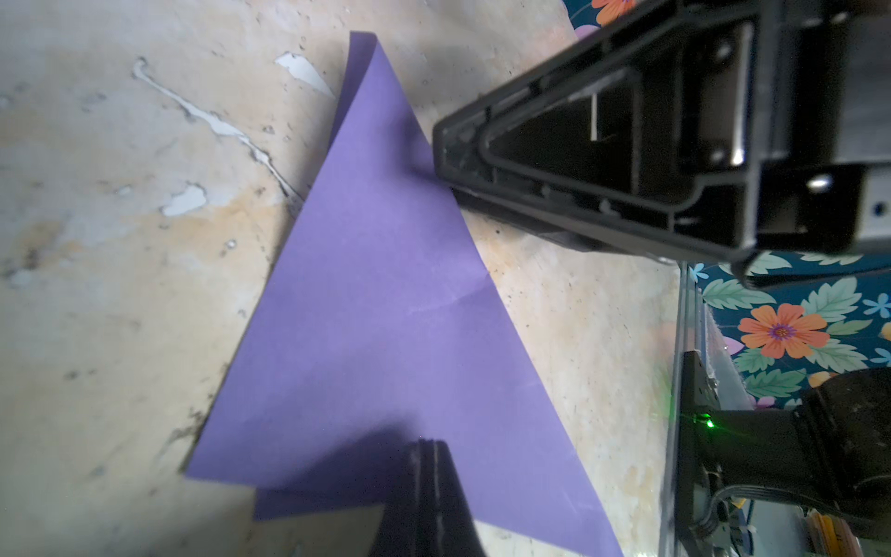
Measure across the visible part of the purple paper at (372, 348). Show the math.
True span ≈ 10.9 cm
Edges: (203, 430), (495, 290)
Span in the image = √((495 - 203)² + (430 - 290)²) = 324 px
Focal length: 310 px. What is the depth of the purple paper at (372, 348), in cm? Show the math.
Distance from the camera = focal length × true span / span in the image = 310 × 10.9 / 324 = 10.4 cm
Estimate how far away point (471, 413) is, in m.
0.11
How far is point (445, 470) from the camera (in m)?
0.08
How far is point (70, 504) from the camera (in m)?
0.06
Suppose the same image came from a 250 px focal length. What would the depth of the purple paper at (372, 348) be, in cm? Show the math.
Distance from the camera = focal length × true span / span in the image = 250 × 10.9 / 324 = 8.4 cm
